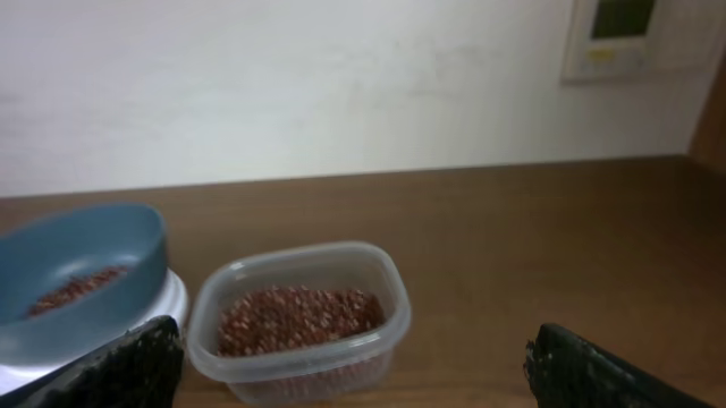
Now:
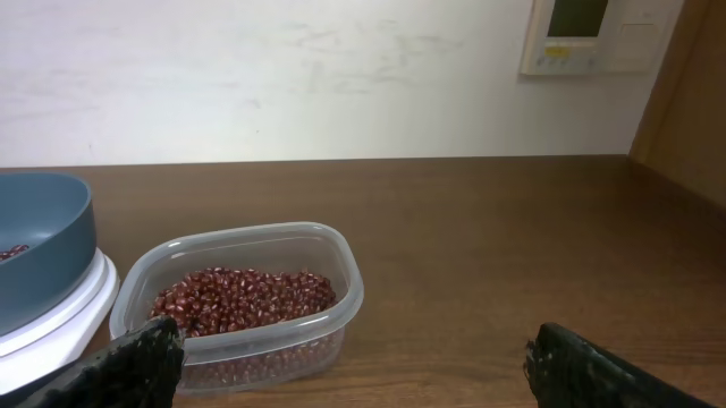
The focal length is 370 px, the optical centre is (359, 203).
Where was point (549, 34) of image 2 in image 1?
[592, 37]
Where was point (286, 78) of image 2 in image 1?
[328, 98]
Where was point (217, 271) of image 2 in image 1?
[275, 290]
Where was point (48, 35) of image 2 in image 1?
[120, 75]
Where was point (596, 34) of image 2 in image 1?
[644, 33]
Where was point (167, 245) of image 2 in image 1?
[230, 267]
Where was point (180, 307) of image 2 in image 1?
[245, 325]
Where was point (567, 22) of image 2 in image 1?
[612, 20]
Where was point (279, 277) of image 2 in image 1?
[331, 295]
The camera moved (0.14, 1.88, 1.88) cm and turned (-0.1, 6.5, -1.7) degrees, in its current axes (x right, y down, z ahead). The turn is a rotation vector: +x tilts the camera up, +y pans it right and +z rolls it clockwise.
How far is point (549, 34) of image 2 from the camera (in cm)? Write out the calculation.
Match in image 1: (592, 37)
Lens distortion: small
With the camera's turn undone = (592, 37) rotated by (0.1, -6.5, 1.7) degrees = (542, 52)
Disparity in y = 52 - 34 = 18 px
Pixels from centre = 52 - 203 = -151 px
Depth = (focal length · move down - pixels from centre · move ahead) / disparity = (370 · 1.88 - (-151) · 1.88) / 18 = (695.6 - (-283.88)) / 18 = 979.48 / 18 = 54.4 cm
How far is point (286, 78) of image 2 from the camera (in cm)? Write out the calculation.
Match in image 1: (328, 98)
Lens distortion: small
With the camera's turn undone = (328, 98) rotated by (0.1, -6.5, 1.7) degrees = (288, 94)
Disparity in y = 94 - 78 = 16 px
Pixels from centre = 94 - 203 = -109 px
Depth = (focal length · move down - pixels from centre · move ahead) / disparity = (370 · 1.88 - (-109) · 1.88) / 16 = (695.6 - (-204.92)) / 16 = 900.52 / 16 = 56.3 cm
